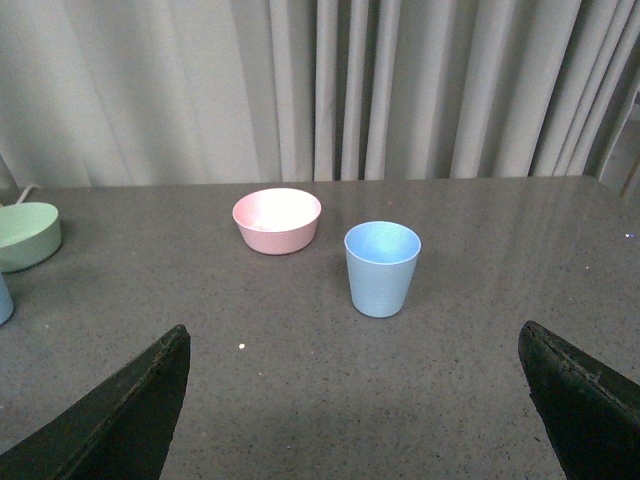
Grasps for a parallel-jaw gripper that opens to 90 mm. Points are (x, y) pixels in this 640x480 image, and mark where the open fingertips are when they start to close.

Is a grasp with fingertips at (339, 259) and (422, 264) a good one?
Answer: Yes

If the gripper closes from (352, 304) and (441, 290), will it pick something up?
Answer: No

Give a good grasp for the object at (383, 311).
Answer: [[338, 260], [423, 268]]

